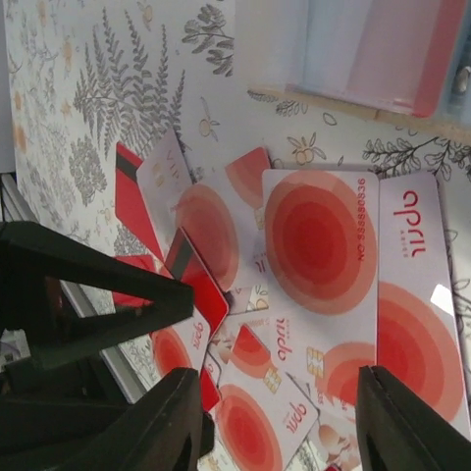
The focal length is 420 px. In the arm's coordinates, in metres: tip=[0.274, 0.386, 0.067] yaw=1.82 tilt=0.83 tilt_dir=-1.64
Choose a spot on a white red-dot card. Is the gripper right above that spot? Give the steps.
White red-dot card: at (321, 203)
Where the gripper would land: (412, 321)
Gap right in the image ≈ -0.037 m
Gap up in the image ≈ 0.034 m
Image right, in the arm's axes = (cos(yaw), sin(yaw)) = (cos(1.82), sin(1.82)) = (-0.247, 0.969)
Image up, in the arm's axes = (-sin(yaw), cos(yaw)) = (-0.969, -0.247)
Move = gap right × image right + gap up × image up = -0.037 × (-0.247, 0.969) + 0.034 × (-0.969, -0.247) = (-0.024, -0.044) m
New position = tip + move = (0.274, 0.386) + (-0.024, -0.044) = (0.250, 0.342) m
Length of the move = √((-0.024)² + (-0.044)²) = 0.050 m
Lined up (within 0.02 m)? 0.050 ≥ 0.02, so no
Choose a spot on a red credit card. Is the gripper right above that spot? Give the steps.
Red credit card: at (185, 265)
Where the gripper would land: (412, 321)
Gap right in the image ≈ -0.131 m
Gap up in the image ≈ -0.006 m (as if seen from straight overhead; perspective puts the point's pixel above the landing spot)
Image right, in the arm's axes = (cos(yaw), sin(yaw)) = (cos(1.82), sin(1.82)) = (-0.247, 0.969)
Image up, in the arm's axes = (-sin(yaw), cos(yaw)) = (-0.969, -0.247)
Move = gap right × image right + gap up × image up = -0.131 × (-0.247, 0.969) + (-0.006) × (-0.969, -0.247) = (0.038, -0.125) m
New position = tip + move = (0.274, 0.386) + (0.038, -0.125) = (0.312, 0.261) m
Length of the move = √(0.038² + (-0.125)²) = 0.131 m
Lined up (within 0.02 m)? 0.131 ≥ 0.02, so no
